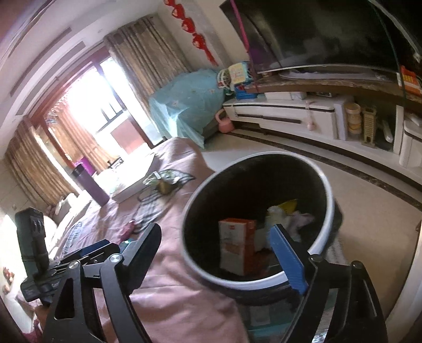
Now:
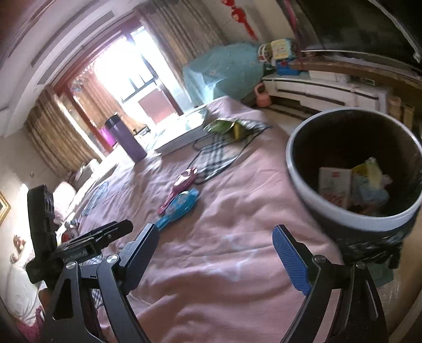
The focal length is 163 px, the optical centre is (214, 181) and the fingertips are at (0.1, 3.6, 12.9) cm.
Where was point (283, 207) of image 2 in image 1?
[175, 259]
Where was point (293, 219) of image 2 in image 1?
[179, 270]
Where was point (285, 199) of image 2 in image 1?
[176, 254]
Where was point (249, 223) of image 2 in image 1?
[158, 268]
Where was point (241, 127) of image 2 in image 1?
[166, 183]
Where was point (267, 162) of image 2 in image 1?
[175, 219]
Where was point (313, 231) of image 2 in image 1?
[192, 280]
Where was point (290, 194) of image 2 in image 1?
[180, 251]
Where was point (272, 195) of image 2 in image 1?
[170, 249]
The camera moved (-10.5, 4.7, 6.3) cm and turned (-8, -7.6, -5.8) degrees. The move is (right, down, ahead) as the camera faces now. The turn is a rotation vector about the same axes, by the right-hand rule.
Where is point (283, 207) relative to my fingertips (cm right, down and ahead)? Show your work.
Match in image 1: (175, 259)
Lens distortion: too large to triangulate
Estimated depth ≈ 15.4 cm
Right of the camera ≈ 7.0 cm
Down from the camera ≈ 2.7 cm
From the fingertips = (right, down, depth) − fingertips = (7.0, 2.7, 15.4) − (0.1, 3.6, 12.9) = (6.9, -0.9, 2.5) cm
Between the fingers? no
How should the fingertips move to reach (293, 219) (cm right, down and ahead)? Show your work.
Match in image 1: (179, 270)
Lens distortion: too large to triangulate
Estimated depth ≈ 14.0 cm
Right of the camera ≈ 7.5 cm
Down from the camera ≈ 3.7 cm
From the fingertips = (right, down, depth) − fingertips = (7.5, 3.7, 14.0) − (0.1, 3.6, 12.9) = (7.4, 0.1, 1.1) cm
Between the fingers? no
